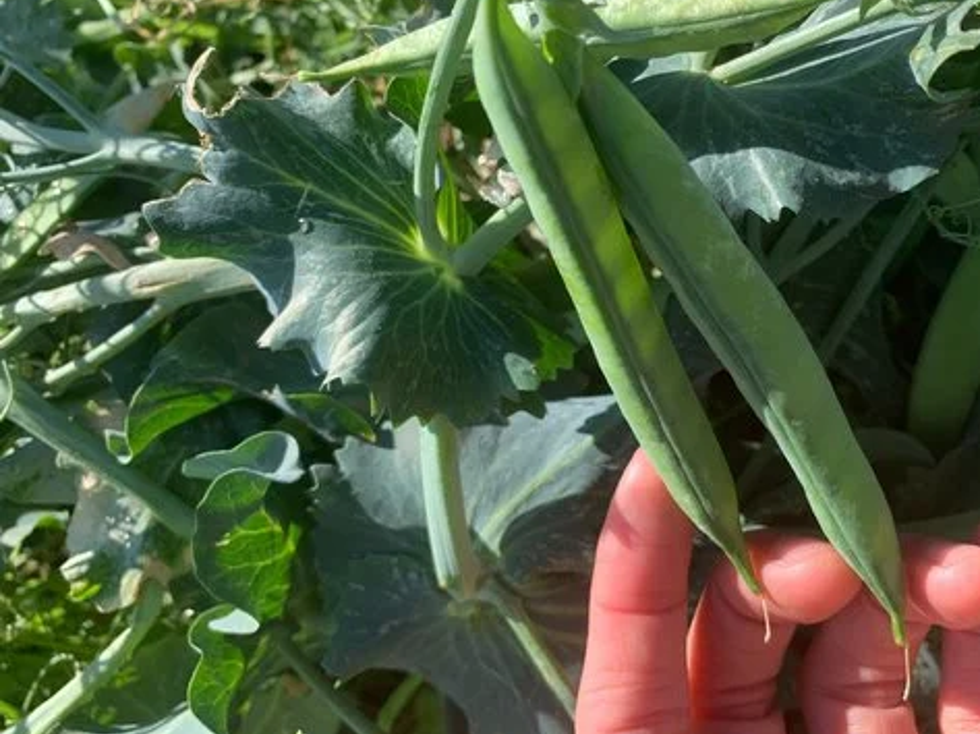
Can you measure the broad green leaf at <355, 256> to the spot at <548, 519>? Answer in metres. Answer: ~0.071 m
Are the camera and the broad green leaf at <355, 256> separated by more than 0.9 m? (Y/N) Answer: N
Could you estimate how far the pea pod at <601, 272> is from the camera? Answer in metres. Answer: ~0.333 m
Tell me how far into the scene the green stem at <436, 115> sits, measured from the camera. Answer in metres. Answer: ~0.333 m
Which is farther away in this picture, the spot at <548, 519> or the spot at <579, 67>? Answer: the spot at <548, 519>
